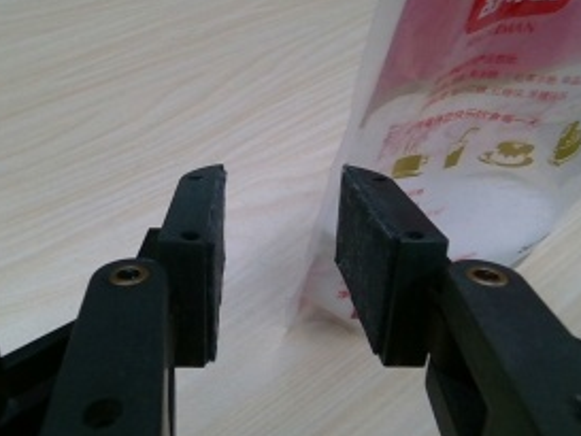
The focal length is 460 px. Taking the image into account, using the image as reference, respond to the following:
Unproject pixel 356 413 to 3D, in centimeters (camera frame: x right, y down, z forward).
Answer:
(2.9, 8.9, 21.4)

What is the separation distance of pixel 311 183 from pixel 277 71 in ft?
0.365

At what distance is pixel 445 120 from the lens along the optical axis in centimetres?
13.5

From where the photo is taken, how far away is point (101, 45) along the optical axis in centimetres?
34.2

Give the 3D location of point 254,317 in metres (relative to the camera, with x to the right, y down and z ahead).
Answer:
(-0.019, 0.050, 0.233)

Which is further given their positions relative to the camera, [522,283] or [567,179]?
[567,179]

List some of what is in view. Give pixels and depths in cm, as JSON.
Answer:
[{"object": "pouch", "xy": [494, 79], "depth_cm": 12.7}]

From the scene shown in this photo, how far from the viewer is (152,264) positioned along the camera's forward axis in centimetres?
7.6

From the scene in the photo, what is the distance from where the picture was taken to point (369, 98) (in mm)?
119

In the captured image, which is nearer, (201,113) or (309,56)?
(201,113)

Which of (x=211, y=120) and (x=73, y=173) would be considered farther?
(x=211, y=120)

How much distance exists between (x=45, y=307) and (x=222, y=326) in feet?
0.291

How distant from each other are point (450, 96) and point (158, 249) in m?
0.089

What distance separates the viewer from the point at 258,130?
30.9 cm

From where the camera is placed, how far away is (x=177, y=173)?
0.280 meters

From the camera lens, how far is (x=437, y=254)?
3.23 inches

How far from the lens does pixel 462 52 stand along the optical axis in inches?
4.51

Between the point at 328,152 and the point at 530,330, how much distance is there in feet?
0.812
